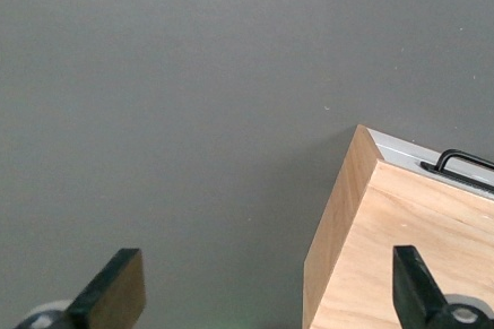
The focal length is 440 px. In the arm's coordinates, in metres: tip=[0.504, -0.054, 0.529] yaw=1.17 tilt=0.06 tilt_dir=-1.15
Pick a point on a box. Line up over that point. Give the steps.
Box: pixel (474, 270)
Going straight down, the gripper lands at: (305, 104)
Gap right in the picture ≈ 0.200 m
Gap up in the picture ≈ -0.175 m
Picture right, in the arm's axes = (cos(yaw), sin(yaw)) = (cos(1.17), sin(1.17)) = (0.390, 0.921)
Picture up, in the arm's axes = (-sin(yaw), cos(yaw)) = (-0.921, 0.390)
Move = gap right × picture right + gap up × picture up = 0.200 × (0.390, 0.921) + (-0.175) × (-0.921, 0.390) = (0.239, 0.116) m
New position = tip + move = (0.504, -0.054) + (0.239, 0.116) = (0.743, 0.062) m
Distance to move = √(0.239² + 0.116²) = 0.266 m
Lined up to begin with (within 0.02 m)? 0.266 ≥ 0.02, so no
